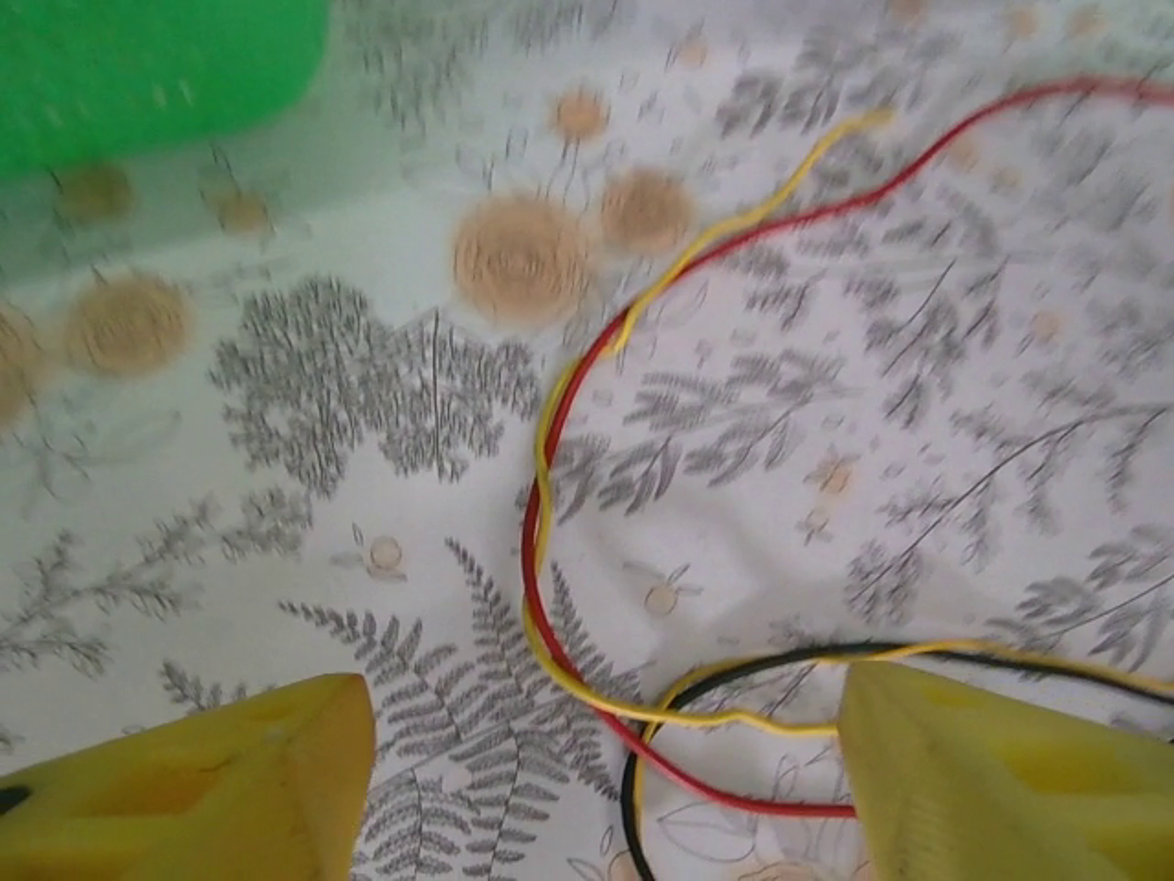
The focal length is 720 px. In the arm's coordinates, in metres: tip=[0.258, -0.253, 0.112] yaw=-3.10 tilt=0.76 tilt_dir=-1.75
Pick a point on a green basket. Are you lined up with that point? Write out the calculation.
Green basket: pixel (103, 78)
Going straight down, the gripper lands at: (531, 679)
Error right in the picture ≈ -0.099 m
Error up in the picture ≈ 0.125 m
Picture right, in the arm's axes = (cos(yaw), sin(yaw)) = (cos(-3.10), sin(-3.10)) = (-0.999, -0.042)
Picture up, in the arm's axes = (-sin(yaw), cos(yaw)) = (0.042, -0.999)
Move = error right × picture right + error up × picture up = -0.099 × (-0.999, -0.042) + 0.125 × (0.042, -0.999) = (0.104, -0.121) m
Target = tip + move = (0.258, -0.253) + (0.104, -0.121) = (0.362, -0.374) m
Distance to move = √(0.104² + (-0.121)²) = 0.160 m
Lined up (within 0.02 m)? 0.160 ≥ 0.02, so no
